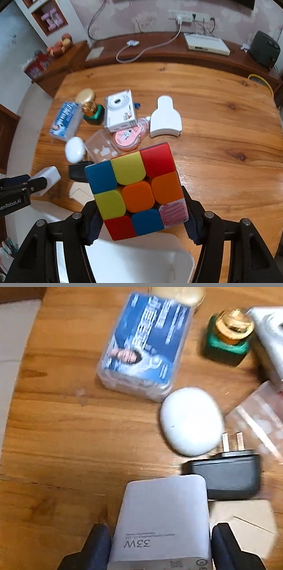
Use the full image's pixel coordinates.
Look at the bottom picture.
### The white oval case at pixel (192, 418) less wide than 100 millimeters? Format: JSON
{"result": true}

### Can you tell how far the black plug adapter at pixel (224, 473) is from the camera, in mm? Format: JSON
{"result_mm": 208}

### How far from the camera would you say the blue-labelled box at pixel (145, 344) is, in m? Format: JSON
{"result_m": 0.204}

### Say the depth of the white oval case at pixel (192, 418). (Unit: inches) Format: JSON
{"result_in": 8.3}

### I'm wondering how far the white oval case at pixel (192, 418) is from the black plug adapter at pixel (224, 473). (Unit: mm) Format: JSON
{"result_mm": 49}

